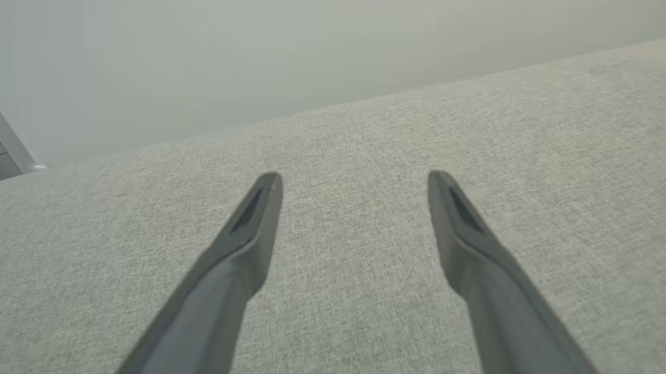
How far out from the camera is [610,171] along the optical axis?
0.196 meters

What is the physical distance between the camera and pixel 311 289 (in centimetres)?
16.6

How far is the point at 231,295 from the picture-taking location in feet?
0.242

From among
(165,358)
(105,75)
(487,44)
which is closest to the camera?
(165,358)

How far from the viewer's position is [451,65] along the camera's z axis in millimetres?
563

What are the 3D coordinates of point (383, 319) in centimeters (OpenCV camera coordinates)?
(2.0, 5.3, 15.0)

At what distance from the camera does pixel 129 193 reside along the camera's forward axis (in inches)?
9.83

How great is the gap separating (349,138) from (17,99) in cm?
51.7

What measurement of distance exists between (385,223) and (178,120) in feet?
1.519

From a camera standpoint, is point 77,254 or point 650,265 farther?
point 77,254

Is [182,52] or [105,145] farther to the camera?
[105,145]

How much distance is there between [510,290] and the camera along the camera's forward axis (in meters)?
0.071

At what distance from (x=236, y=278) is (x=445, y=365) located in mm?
94

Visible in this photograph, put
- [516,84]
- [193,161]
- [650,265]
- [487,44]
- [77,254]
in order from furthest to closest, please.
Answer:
1. [487,44]
2. [516,84]
3. [193,161]
4. [77,254]
5. [650,265]

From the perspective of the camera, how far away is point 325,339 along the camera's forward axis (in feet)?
0.484

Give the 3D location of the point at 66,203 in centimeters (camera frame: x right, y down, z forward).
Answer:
(-18.5, 1.1, 25.4)

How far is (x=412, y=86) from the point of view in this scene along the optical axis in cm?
57.4

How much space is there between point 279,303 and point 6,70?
1.820ft

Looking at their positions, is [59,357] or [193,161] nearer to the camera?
[59,357]

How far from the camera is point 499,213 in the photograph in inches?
7.24

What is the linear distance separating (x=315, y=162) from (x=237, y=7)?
0.330 m

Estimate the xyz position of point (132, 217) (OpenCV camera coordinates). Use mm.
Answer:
(-123, 18, 227)

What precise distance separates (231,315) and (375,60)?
1.709ft
